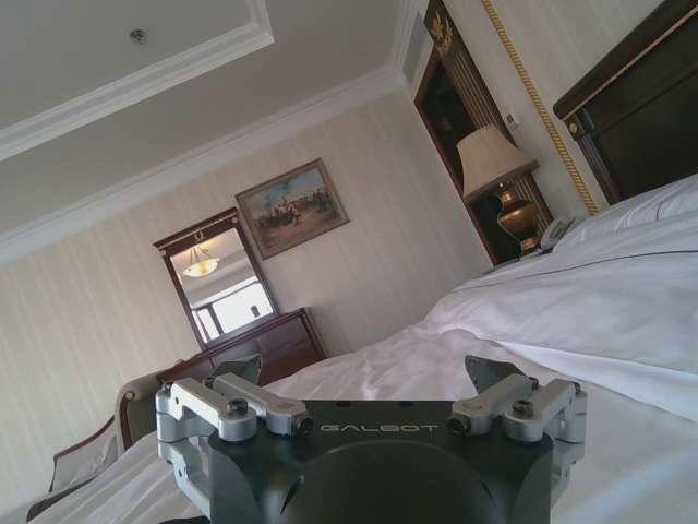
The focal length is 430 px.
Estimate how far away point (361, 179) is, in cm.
364.4
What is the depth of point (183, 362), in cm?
304.1
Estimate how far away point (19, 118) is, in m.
2.552
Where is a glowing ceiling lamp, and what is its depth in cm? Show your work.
Pixel: (200, 268)
Endpoints: (198, 277), (206, 250)
Size in the image = sqrt((206 - 198)^2 + (277 - 250)^2) = 28 px
Real size ≈ 23.4 cm
Depth = focal length * real size / size in the image = 430 * 23.4 / 28 = 359.4 cm
